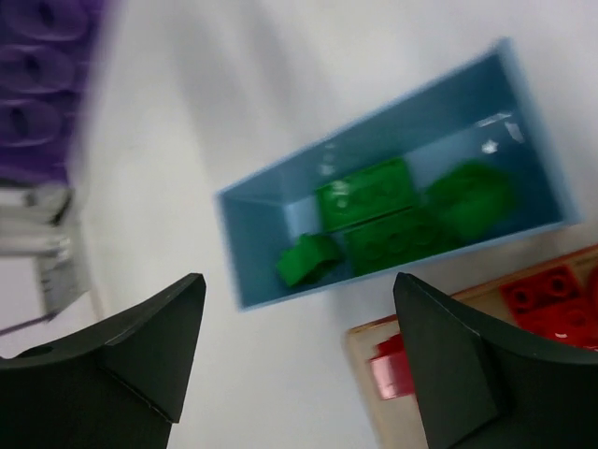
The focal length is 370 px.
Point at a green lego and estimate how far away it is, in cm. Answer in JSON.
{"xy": [378, 191], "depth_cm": 22.8}
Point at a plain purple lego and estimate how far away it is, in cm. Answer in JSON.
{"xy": [49, 36], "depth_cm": 10.6}
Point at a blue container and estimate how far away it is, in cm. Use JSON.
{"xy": [439, 126], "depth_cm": 19.4}
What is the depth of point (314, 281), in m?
0.246
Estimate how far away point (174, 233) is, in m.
0.358
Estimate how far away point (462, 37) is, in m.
0.217
